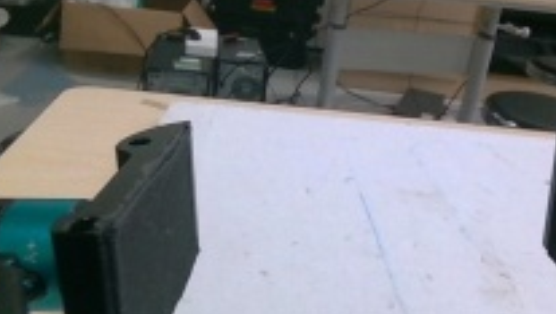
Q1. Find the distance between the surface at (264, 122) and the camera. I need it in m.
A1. about 0.448 m

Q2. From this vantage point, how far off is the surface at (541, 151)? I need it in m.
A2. about 0.459 m

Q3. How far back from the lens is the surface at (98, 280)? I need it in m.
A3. about 0.071 m

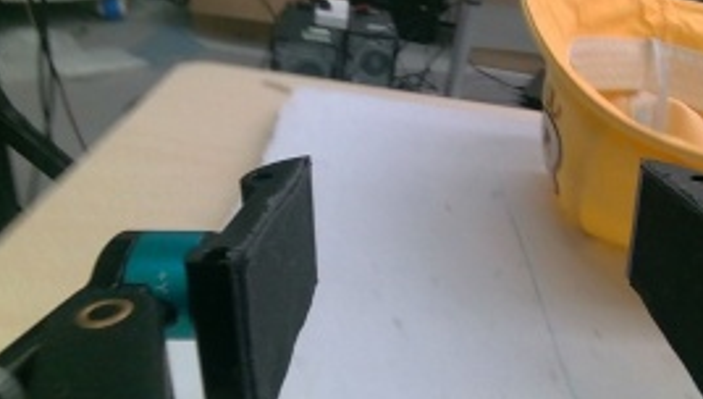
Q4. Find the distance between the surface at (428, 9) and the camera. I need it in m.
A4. about 2.662 m

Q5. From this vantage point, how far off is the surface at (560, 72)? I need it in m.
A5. about 0.209 m

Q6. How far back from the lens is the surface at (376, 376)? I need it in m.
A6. about 0.194 m

